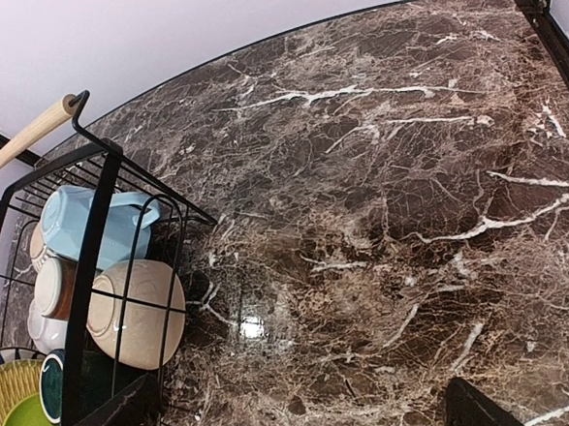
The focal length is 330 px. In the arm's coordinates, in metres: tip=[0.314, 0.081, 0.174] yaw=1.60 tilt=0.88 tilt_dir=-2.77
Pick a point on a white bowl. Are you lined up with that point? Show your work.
White bowl: pixel (48, 333)
Spot straight below the gripper: (385, 369)
Error right in the image ≈ -0.382 m
Error up in the image ≈ 0.013 m
Image right, in the arm's axes = (cos(yaw), sin(yaw)) = (cos(1.60), sin(1.60)) = (-0.029, 1.000)
Image up, in the arm's axes = (-sin(yaw), cos(yaw)) = (-1.000, -0.029)
Move = error right × image right + error up × image up = -0.382 × (-0.029, 1.000) + 0.013 × (-1.000, -0.029) = (-0.002, -0.382) m
New position = tip + move = (0.314, 0.081) + (-0.002, -0.382) = (0.312, -0.301) m
Distance to move = √((-0.002)² + (-0.382)²) = 0.382 m
Lined up (within 0.02 m)? 0.382 ≥ 0.02, so no
